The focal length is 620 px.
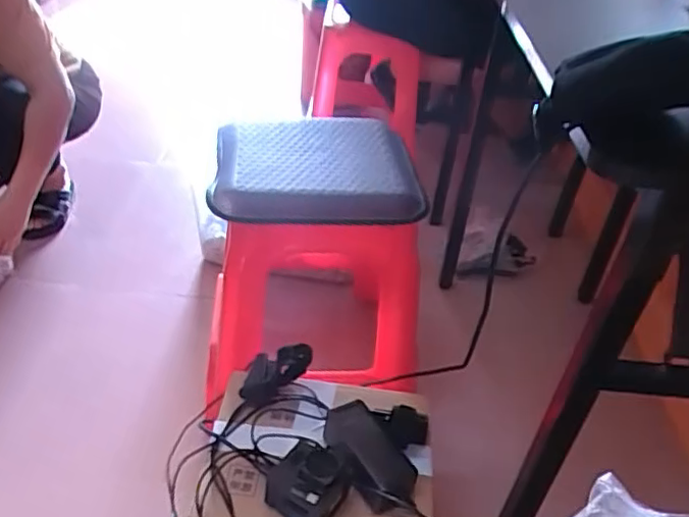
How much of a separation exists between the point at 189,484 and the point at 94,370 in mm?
845

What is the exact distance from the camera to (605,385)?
0.655 m

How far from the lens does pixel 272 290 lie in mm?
1569

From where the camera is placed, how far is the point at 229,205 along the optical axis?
2.992ft

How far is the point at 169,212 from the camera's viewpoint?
1.782 metres

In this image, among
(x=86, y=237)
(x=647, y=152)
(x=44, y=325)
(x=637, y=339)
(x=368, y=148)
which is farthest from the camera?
(x=86, y=237)

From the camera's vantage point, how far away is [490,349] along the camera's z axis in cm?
144.0

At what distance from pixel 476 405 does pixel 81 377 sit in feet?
3.133

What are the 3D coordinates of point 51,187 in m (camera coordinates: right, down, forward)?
(-0.792, -0.193, 1.664)

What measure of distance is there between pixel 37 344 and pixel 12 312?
0.101m

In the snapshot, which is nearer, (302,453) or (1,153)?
(302,453)

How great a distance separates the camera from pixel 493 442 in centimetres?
152.0

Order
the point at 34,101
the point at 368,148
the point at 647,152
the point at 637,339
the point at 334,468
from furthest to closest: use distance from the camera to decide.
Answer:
the point at 34,101 > the point at 368,148 > the point at 334,468 > the point at 637,339 > the point at 647,152

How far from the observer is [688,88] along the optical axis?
50.7 cm

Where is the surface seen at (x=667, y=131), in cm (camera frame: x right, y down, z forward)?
(27.6, -10.9, 53.7)

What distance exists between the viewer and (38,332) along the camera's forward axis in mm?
1517

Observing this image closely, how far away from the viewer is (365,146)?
1073mm

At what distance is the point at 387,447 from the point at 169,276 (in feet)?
3.163

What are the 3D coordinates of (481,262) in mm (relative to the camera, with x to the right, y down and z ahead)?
(348, 10, 1583)

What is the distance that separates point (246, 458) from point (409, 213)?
42.8 cm

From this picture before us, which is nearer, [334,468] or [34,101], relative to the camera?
[334,468]

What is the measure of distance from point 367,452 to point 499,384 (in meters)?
0.786

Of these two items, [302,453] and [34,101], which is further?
[34,101]
